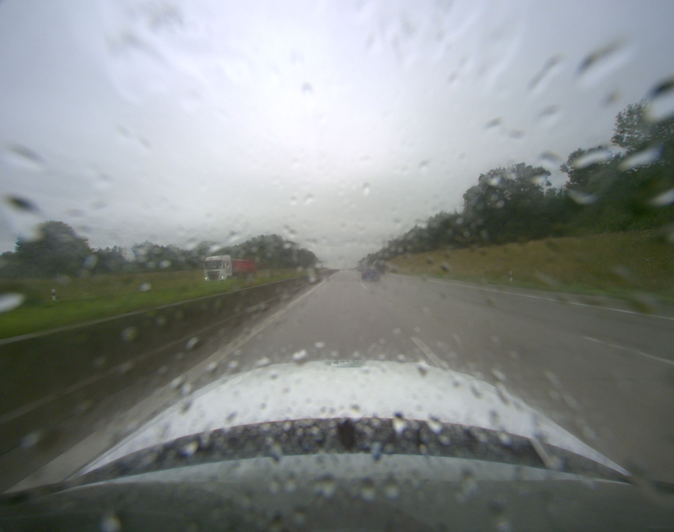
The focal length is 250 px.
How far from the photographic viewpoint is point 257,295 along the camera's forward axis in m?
8.59

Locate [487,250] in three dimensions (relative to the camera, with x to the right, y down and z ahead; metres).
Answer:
(22.53, -2.11, 39.06)

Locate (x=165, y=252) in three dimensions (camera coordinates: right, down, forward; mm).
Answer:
(-41646, -2755, 59582)

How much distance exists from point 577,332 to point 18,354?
886cm

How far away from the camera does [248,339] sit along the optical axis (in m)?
5.41

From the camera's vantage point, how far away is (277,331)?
6111mm

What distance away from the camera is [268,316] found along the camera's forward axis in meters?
8.01

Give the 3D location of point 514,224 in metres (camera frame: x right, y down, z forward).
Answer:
(41.75, -9.41, 60.73)

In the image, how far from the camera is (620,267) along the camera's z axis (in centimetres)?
1552

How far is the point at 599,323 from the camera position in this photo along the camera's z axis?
20.9 feet

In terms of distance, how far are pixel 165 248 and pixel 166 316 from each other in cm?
6866

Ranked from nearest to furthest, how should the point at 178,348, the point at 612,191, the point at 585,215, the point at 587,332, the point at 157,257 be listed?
the point at 178,348 → the point at 587,332 → the point at 612,191 → the point at 585,215 → the point at 157,257

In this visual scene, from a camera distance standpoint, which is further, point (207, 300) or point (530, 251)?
point (530, 251)

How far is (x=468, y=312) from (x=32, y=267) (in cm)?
4889

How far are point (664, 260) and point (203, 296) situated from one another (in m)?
22.6

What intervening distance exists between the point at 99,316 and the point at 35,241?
4444 centimetres

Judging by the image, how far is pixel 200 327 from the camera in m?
5.03

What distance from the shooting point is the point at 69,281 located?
2721 centimetres

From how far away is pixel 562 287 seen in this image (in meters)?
14.1

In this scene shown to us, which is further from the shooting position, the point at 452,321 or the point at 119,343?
the point at 452,321

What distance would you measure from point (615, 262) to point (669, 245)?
2.33m

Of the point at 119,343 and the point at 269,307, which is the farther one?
the point at 269,307

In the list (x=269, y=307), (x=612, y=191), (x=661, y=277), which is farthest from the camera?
(x=612, y=191)
